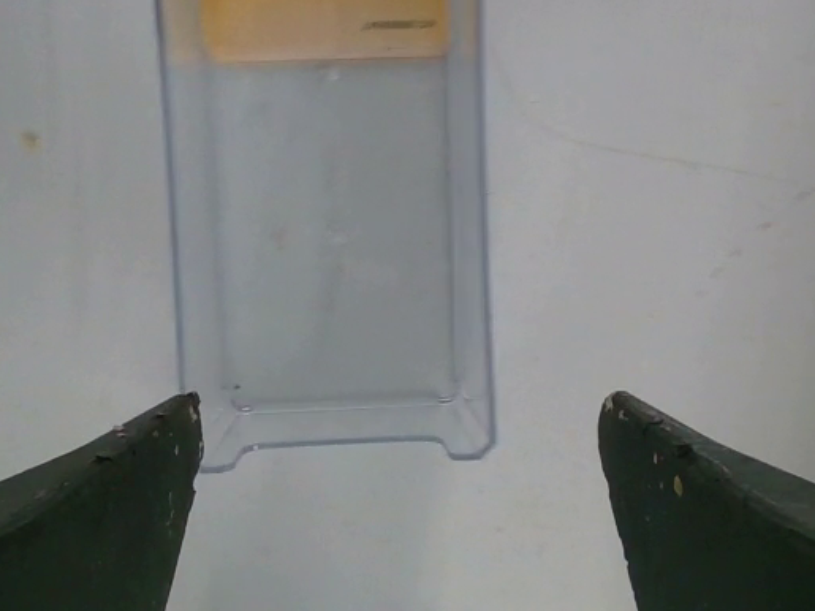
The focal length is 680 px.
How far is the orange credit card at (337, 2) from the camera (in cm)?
24.6
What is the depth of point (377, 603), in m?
0.28
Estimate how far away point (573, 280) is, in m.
0.27
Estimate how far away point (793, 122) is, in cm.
26.8
